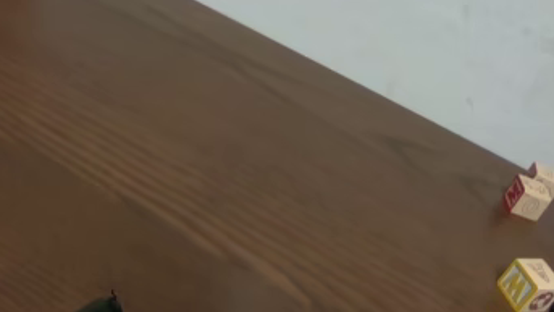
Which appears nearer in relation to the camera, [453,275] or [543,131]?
[453,275]

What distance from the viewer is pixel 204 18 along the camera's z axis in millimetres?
630

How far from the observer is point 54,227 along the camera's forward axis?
0.320 metres

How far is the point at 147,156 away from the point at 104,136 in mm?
35

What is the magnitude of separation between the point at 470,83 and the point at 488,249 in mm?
217

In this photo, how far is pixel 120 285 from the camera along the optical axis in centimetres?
30.2

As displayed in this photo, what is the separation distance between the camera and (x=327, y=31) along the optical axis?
0.618 metres

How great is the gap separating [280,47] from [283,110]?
15.0cm

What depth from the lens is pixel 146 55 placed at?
51.8 cm

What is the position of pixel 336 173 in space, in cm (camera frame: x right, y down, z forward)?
(5.4, 1.5, 46.1)

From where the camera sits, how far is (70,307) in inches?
11.08

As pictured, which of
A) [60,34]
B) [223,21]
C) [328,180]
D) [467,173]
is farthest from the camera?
[223,21]

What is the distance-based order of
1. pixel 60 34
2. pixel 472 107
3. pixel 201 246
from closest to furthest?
pixel 201 246
pixel 60 34
pixel 472 107

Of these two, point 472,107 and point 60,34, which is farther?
point 472,107

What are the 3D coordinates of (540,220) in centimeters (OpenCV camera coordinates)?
(26.8, 6.6, 50.8)

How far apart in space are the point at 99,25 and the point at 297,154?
0.796 feet

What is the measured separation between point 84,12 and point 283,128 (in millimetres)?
238

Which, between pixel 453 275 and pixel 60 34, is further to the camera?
pixel 60 34

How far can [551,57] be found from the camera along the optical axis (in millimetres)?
531

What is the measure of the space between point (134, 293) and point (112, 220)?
2.24 inches

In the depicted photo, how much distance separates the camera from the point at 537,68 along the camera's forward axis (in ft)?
1.778

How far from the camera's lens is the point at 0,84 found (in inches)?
16.17

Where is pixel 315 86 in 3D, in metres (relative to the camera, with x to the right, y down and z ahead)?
(0.045, -0.078, 0.585)
